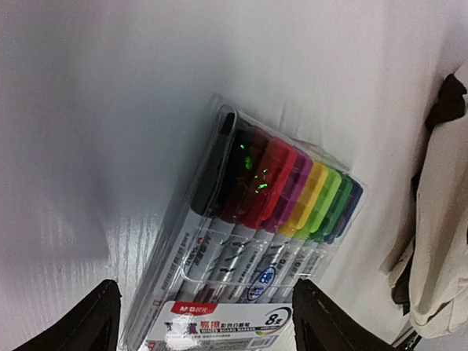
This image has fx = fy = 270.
Q: find the forward offset of the marker pack at pixel (271, 233) from the fingertips along the gripper's axis
A: 3.3 cm
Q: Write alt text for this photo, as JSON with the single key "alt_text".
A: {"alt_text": "A clear pack of colourful markers on a pale surface, with dark gripper fingers at the bottom edge and a beige object at the right."}
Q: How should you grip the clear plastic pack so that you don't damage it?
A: Gently, by its two sides
Q: the move, not forward, that aims the claw at the marker pack at pixel (271, 233)?
A: 2.9 cm right and 0.2 cm up
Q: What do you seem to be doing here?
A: I seem to be reaching for a pack of markers to pick it up.
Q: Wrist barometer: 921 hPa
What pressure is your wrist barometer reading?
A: The wrist barometer reads 921 hPa.
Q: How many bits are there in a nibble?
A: Four bits
